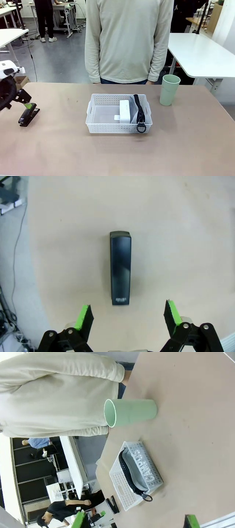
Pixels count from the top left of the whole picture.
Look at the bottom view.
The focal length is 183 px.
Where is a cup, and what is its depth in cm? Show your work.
Location: (132, 413)
Edges: (130, 399), (130, 423)
Apparent span = 423 − 399 = 24 px
True span ≈ 6.8 cm
Distance = focal length × true span ÷ apparent span = 183 × 6.8 ÷ 24 = 51.8 cm
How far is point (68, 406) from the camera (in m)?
0.72
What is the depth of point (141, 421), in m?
0.64
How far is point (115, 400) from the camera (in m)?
0.47
